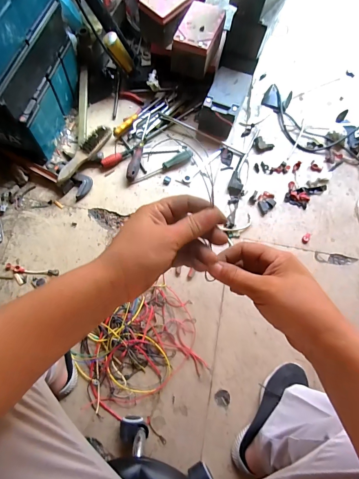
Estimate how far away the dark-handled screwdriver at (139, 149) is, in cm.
85.9
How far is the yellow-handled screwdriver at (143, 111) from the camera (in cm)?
89.5
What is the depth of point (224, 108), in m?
0.802
